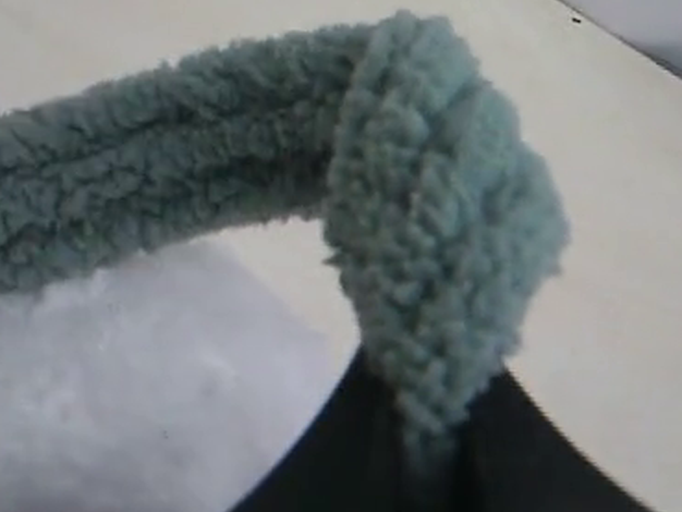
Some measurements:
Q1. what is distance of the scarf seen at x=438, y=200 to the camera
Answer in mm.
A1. 101

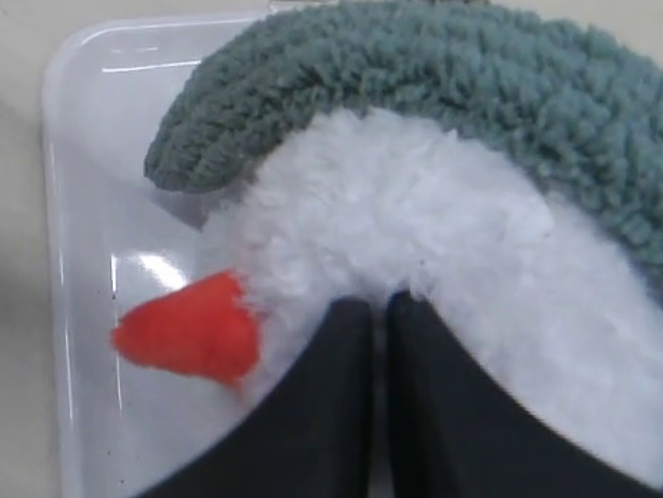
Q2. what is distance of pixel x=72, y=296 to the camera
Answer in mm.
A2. 279

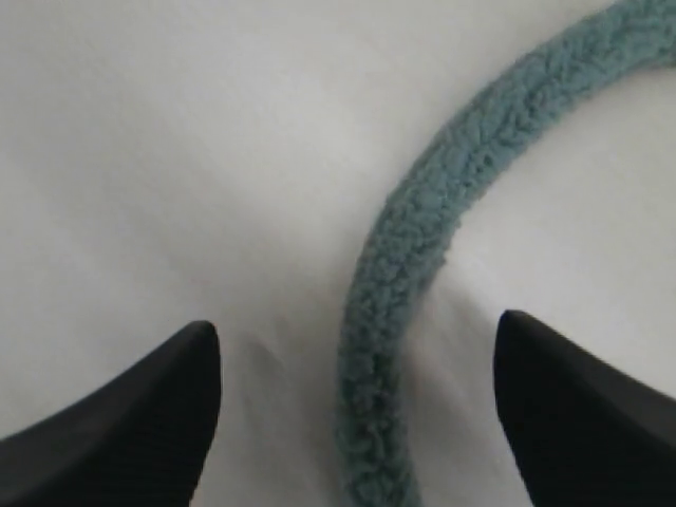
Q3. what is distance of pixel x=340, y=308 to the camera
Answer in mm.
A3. 157

